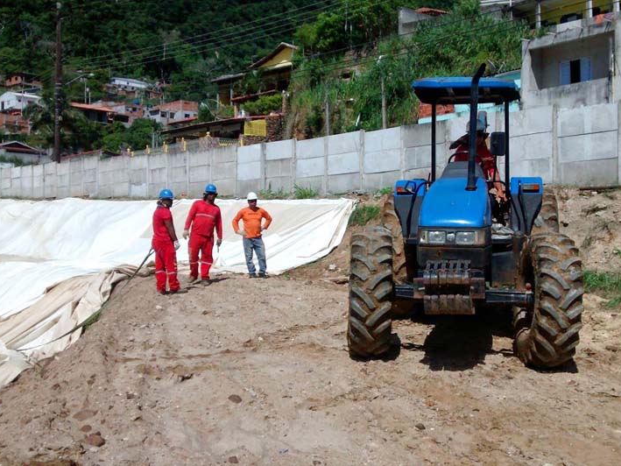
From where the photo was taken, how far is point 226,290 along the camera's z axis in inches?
462

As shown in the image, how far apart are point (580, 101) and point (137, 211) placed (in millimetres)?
18243

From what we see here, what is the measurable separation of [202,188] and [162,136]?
37.1m

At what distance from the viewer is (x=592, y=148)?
13429 millimetres

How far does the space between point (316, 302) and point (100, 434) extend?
197 inches

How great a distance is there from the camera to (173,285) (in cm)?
1149

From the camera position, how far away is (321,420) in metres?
6.15

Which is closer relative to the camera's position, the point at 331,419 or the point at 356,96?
the point at 331,419

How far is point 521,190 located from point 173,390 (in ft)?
13.9

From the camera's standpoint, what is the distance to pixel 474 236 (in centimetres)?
669

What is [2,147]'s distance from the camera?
62.9 m

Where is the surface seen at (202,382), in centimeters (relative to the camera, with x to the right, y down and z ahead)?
(-105, 146, 724)

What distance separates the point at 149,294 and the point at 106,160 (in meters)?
17.0

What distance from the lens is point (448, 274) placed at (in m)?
6.49

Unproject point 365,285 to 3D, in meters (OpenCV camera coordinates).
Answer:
(0.51, 0.48, 6.89)

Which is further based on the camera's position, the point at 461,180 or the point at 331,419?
the point at 461,180

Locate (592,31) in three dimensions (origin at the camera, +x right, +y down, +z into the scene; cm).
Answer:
(1108, -790, 2947)

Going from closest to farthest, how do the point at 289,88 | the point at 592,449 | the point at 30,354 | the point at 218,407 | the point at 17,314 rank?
1. the point at 592,449
2. the point at 218,407
3. the point at 30,354
4. the point at 17,314
5. the point at 289,88

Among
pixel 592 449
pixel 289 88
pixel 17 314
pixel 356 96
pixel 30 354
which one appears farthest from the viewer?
pixel 289 88

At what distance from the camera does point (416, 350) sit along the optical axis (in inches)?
309

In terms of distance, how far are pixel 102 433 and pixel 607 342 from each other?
5.42 m

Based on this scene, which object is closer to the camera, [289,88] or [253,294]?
[253,294]

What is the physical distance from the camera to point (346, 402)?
648 centimetres
